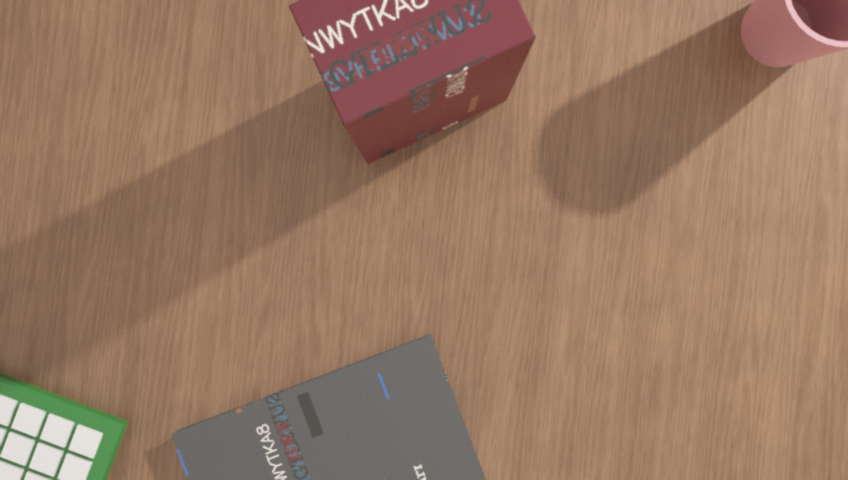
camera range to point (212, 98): 63.8 cm
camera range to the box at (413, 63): 45.8 cm
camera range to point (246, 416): 61.9 cm
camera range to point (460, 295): 63.4 cm
